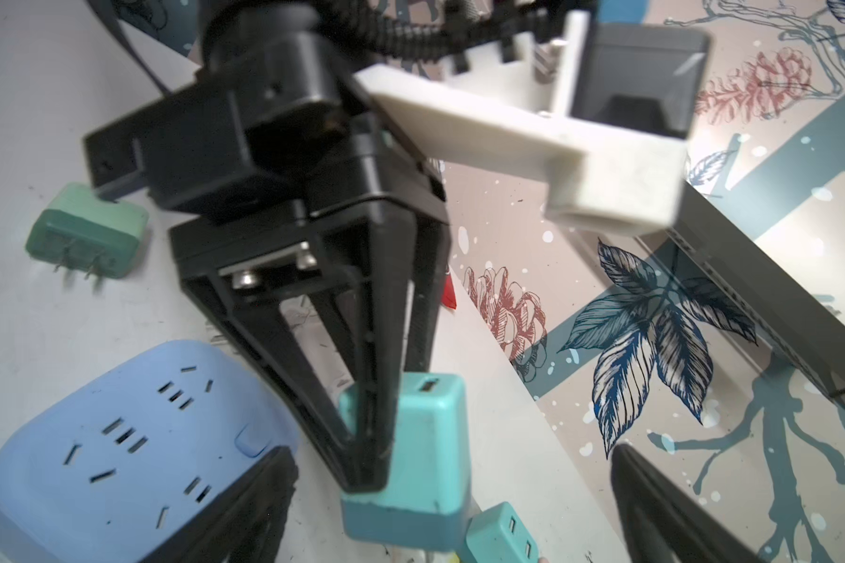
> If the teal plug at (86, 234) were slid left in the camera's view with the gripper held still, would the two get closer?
no
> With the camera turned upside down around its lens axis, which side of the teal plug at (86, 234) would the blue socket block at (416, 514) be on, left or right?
left
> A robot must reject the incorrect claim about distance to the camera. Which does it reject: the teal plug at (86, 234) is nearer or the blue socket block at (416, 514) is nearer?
the teal plug is nearer
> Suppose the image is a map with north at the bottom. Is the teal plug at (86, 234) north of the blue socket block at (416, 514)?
no
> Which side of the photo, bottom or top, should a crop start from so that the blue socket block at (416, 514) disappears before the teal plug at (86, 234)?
bottom
